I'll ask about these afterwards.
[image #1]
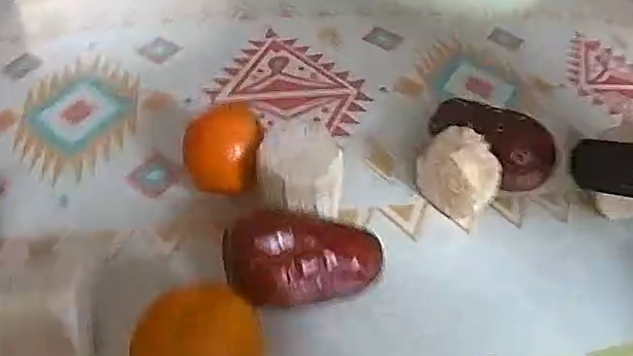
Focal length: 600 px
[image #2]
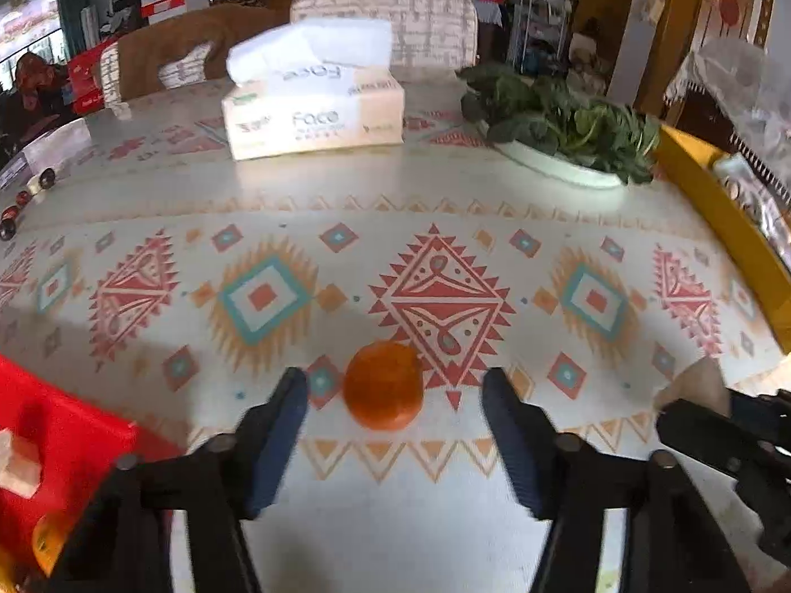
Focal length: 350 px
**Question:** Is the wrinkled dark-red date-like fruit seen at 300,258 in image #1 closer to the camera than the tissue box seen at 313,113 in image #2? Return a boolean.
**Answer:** True

